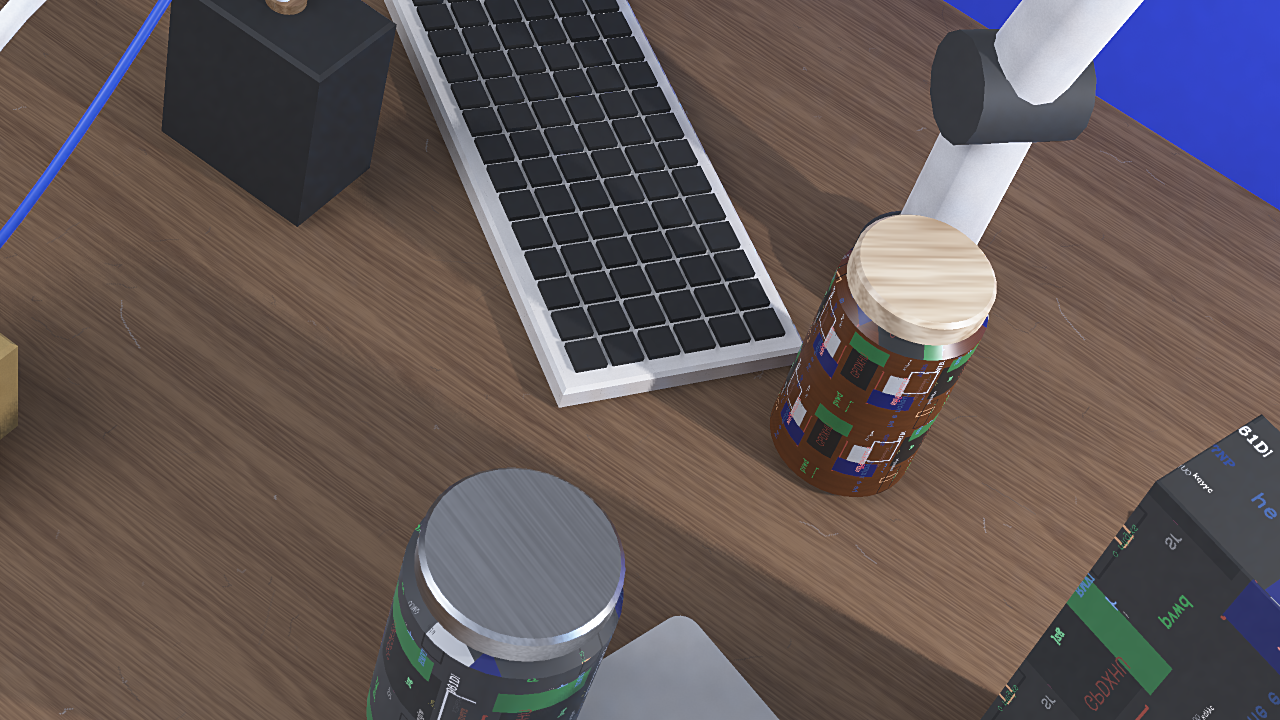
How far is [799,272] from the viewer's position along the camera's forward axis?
107.7 centimetres

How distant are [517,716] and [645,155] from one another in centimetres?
37.9

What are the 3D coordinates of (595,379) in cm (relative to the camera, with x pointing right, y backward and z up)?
(-2.1, -98.6, -0.9)

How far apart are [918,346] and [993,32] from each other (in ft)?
0.499

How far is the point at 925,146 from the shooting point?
1.157 meters

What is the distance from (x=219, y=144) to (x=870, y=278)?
328 millimetres

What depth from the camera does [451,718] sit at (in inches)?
31.28

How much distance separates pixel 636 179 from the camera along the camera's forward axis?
1072mm

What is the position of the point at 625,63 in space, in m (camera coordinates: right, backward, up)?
(-0.008, -1.122, 0.158)

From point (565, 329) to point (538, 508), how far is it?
0.718 feet

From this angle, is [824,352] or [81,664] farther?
[824,352]

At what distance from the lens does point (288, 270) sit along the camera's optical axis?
100.2cm

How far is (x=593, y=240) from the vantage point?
104.0 cm

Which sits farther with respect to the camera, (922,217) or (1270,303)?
(1270,303)

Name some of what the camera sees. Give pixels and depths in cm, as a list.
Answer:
- keyboard (594, 196): 105.4 cm

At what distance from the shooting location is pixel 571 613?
0.765 meters

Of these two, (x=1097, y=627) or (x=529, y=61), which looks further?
(x=529, y=61)

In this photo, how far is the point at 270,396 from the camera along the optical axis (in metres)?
0.956
